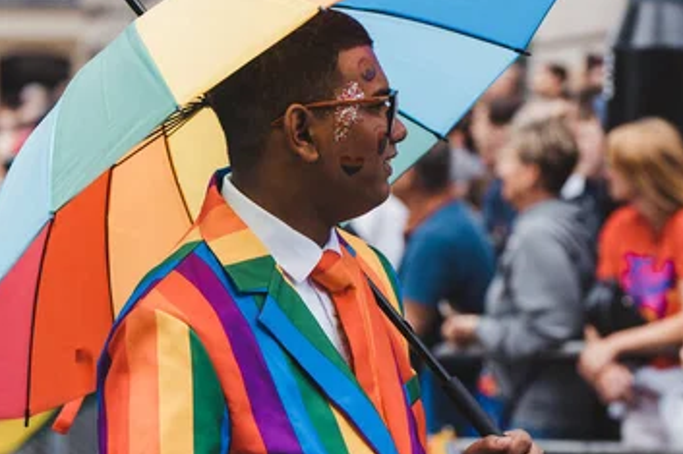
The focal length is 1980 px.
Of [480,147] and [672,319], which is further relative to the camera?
[480,147]

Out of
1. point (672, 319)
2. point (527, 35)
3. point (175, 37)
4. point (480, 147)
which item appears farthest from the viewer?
point (480, 147)

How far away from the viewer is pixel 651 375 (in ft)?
20.9

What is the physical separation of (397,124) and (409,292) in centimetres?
413

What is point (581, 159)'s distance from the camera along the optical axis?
812 centimetres

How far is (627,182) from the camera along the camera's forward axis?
21.2 ft

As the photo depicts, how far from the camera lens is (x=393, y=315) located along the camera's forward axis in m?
2.96

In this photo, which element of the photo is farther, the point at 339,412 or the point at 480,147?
the point at 480,147

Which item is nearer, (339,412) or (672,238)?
(339,412)

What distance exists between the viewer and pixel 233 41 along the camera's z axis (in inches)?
103

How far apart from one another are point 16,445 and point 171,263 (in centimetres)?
510

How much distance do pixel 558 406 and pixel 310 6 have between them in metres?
4.17

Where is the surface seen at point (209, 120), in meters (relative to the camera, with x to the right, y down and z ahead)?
(-0.22, -0.18, 3.27)

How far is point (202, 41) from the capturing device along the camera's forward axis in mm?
2659

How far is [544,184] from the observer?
22.1ft

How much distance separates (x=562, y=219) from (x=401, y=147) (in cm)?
320

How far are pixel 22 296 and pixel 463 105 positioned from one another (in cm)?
90

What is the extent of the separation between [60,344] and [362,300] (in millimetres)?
518

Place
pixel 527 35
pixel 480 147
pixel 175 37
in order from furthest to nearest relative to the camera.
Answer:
1. pixel 480 147
2. pixel 527 35
3. pixel 175 37

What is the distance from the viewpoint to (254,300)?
2714 millimetres

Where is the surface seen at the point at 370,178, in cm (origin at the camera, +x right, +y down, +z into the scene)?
(4, -7, 282)

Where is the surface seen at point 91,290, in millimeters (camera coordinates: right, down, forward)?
(-396, 101, 3154)

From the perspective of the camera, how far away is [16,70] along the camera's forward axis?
45.2 meters
